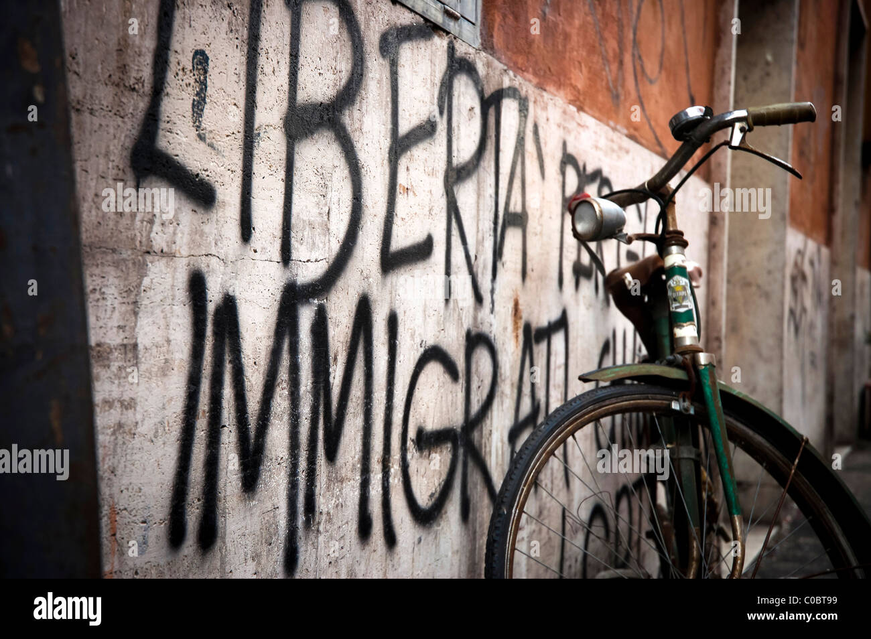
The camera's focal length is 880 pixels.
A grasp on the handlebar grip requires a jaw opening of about 0.03 m.
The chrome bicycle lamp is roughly 0.07 m across.
